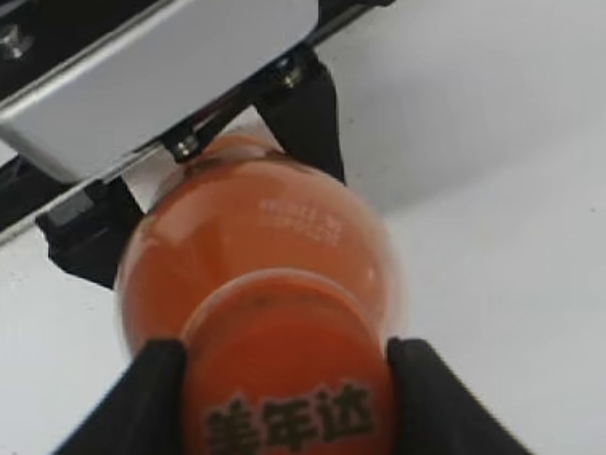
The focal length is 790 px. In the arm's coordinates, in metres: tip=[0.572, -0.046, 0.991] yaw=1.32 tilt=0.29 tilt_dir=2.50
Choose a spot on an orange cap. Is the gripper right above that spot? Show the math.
Orange cap: at (288, 433)
Going straight down, the gripper lands at: (289, 398)
Error right in the picture ≈ -0.003 m
Error up in the picture ≈ 0.003 m
Picture right, in the arm's axes = (cos(yaw), sin(yaw)) = (cos(1.32), sin(1.32)) = (0.248, 0.969)
Picture up, in the arm's axes = (-sin(yaw), cos(yaw)) = (-0.969, 0.248)
Move = error right * picture right + error up * picture up = -0.003 * (0.248, 0.969) + 0.003 * (-0.969, 0.248) = (-0.004, -0.002) m
New position = tip + move = (0.572, -0.046) + (-0.004, -0.002) = (0.568, -0.048) m
Length of the move = sqrt((-0.004)^2 + (-0.002)^2) = 0.004 m
Lined up (within 0.02 m)? 0.004 < 0.02, so yes
